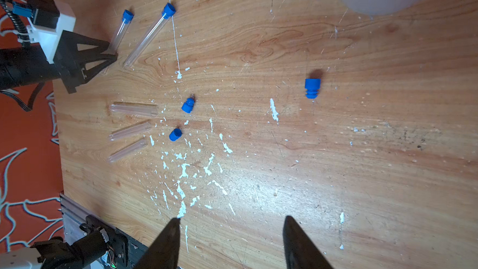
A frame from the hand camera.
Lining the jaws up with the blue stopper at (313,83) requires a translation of 9 cm right and 3 cm up.
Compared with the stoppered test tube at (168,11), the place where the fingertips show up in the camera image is lower.
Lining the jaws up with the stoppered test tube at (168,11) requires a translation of 11 cm left and 11 cm up.
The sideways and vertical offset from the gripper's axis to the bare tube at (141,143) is 19 cm left and 12 cm down.
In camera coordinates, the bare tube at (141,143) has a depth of 38 cm.
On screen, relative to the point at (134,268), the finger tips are higher.
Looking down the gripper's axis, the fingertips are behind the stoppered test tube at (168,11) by 28 cm.
